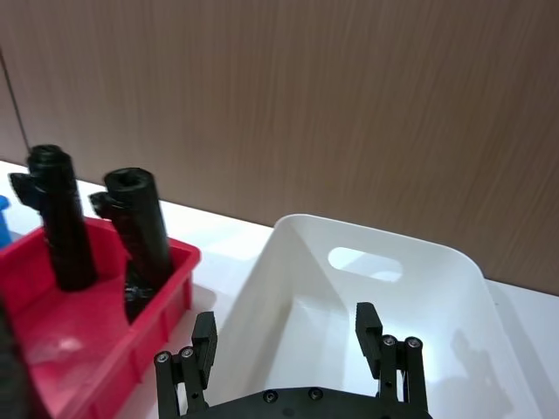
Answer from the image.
range to the spot at (380, 286) (millimetres): 379
range to the spot at (26, 144) (millimetres): 605
range to the spot at (450, 66) (millimetres): 390
range to the spot at (39, 278) (millimetres): 368
range to the spot at (101, 367) (millimetres): 242
range to the spot at (420, 77) (millimetres): 402
the spot at (521, 328) observed depth (millimetres): 429
